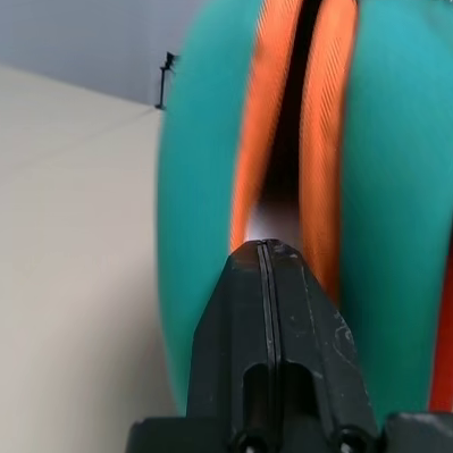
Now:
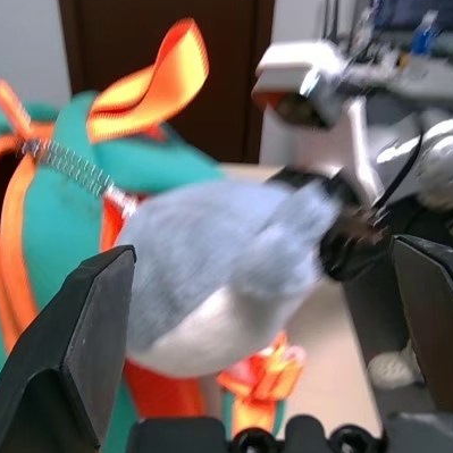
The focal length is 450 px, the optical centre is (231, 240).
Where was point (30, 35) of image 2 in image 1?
hidden
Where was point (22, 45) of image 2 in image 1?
hidden
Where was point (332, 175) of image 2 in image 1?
out of view
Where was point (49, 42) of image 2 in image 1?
hidden
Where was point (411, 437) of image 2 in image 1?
on the gripper
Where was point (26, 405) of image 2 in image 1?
on the gripper
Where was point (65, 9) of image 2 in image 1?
hidden
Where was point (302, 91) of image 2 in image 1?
out of view
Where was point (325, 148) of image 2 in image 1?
out of view
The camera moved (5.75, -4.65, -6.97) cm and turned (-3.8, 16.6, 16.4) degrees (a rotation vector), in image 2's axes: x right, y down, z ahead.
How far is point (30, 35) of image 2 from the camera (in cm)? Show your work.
Match in image 1: hidden, so can't triangulate
Depth by eye ≈ 205.2 cm
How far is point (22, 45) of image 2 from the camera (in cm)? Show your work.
Match in image 1: hidden, so can't triangulate
Depth by eye ≈ 207.9 cm
